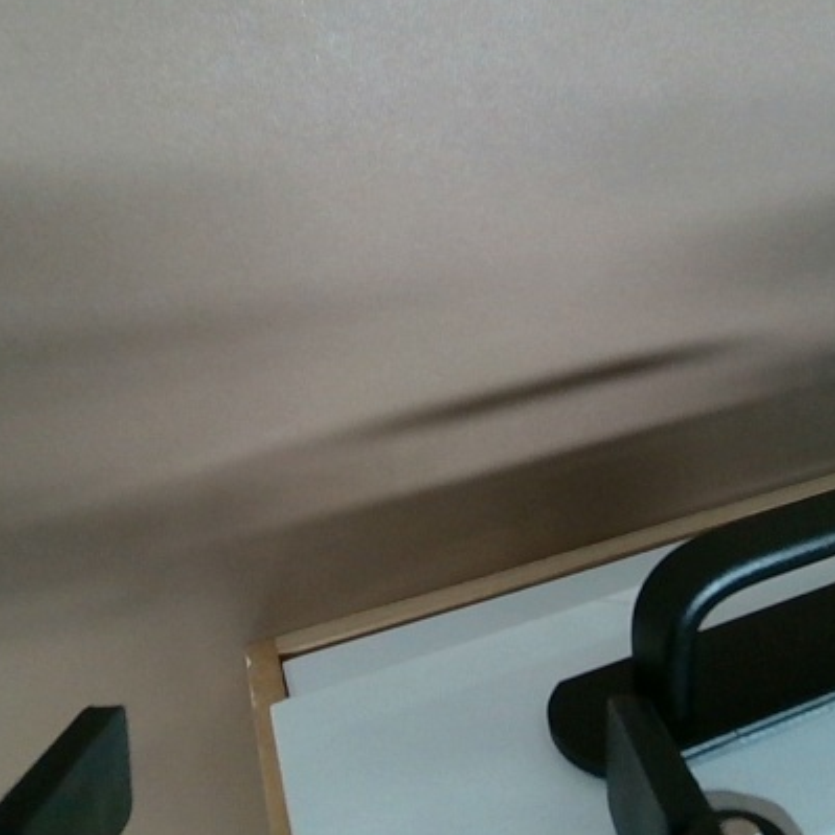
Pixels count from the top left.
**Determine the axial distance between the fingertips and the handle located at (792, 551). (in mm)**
Something like 20 mm.

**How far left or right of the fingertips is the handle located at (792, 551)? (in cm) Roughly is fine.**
Just about 9 cm to the right.

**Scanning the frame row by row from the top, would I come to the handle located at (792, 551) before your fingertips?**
Yes.

